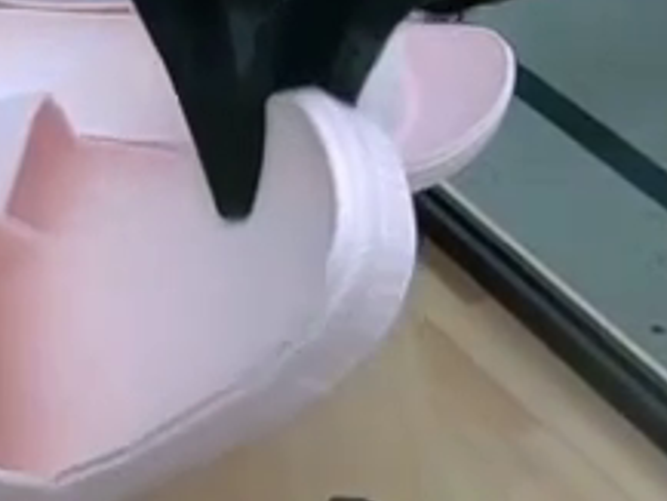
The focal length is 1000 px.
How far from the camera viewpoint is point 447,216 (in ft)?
2.11

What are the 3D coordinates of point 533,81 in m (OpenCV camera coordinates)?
(0.363, -0.320, 2.143)

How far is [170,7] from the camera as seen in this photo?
0.29 meters

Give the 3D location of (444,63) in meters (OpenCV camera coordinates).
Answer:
(0.044, -0.080, 0.473)

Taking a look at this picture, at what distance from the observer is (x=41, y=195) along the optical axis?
1.209ft

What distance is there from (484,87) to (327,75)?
17.8 cm

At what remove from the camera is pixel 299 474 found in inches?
20.74

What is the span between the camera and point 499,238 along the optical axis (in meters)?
0.63

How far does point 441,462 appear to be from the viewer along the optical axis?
544mm

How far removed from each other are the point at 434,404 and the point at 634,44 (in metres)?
1.82

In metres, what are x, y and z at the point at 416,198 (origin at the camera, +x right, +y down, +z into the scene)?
(0.046, -0.030, 0.649)

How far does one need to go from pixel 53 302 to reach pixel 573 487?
314 millimetres

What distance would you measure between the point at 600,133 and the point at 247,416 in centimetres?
188.2

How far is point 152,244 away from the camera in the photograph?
34.5 centimetres

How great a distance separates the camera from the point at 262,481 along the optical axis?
52.1 centimetres

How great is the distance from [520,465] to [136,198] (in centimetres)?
27.2

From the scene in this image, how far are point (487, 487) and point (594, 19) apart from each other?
74.49 inches

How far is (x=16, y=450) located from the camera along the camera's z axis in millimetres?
303
